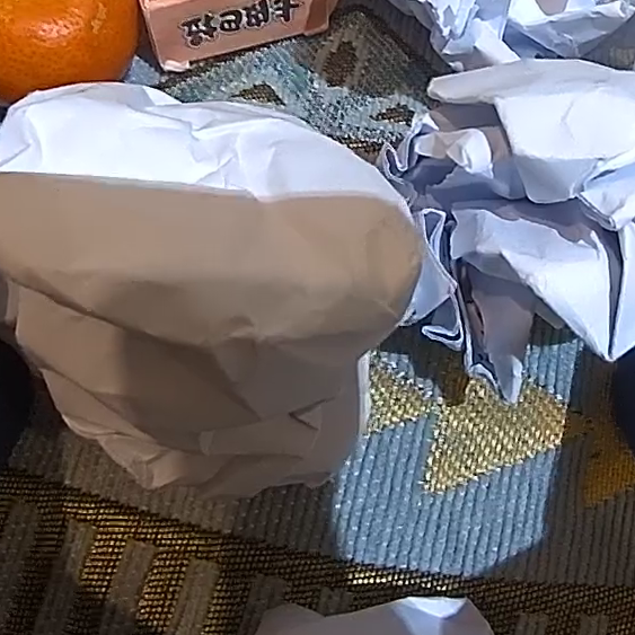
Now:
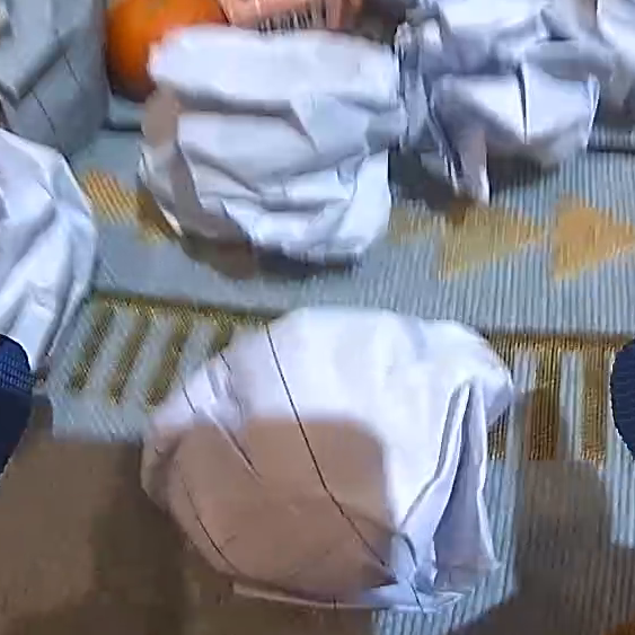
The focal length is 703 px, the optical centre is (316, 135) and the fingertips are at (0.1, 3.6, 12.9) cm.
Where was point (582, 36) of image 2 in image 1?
out of view
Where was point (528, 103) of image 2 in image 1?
[623, 292]
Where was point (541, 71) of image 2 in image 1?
out of view
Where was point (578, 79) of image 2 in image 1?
out of view
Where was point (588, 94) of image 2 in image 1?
out of view
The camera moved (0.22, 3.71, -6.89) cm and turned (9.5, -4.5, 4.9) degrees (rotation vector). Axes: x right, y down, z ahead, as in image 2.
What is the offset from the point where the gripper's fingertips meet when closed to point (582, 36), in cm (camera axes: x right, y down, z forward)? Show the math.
Match in image 1: out of view, so can't triangulate
Depth by eye ≈ 16.2 cm
Right of the camera ≈ 6.5 cm
Down from the camera ≈ -2.4 cm
From the fingertips = (right, down, depth) - fingertips = (6.5, -2.4, 16.2) - (0.1, 3.6, 12.9) = (6.4, -6.0, 3.3) cm
Between the fingers? no
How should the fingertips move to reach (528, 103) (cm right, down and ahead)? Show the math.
Match in image 1: (623, 292)
Lens distortion: noticeable, but triangulation still works here
With the camera's turn undone = (623, 292) rotated by (-9.5, 4.5, -4.9) degrees = (728, 397)
Disparity in y = 397 - 103 = 294 px
Pixels from centre = 397 - 135 = 262 px
Depth = (focal length · move down - pixels from centre · move ahead) / disparity = (703 · 3.71 - 262 · (-6.89)) / 294 = (2608.13 - (-1805.18)) / 294 = 4413.31 / 294 = 15.0 cm
Right of the camera ≈ 4.7 cm
Down from the camera ≈ -0.7 cm
From the fingertips = (right, down, depth) - fingertips = (4.7, -0.7, 15.0) - (0.1, 3.6, 12.9) = (4.6, -4.3, 2.1) cm
Between the fingers? no
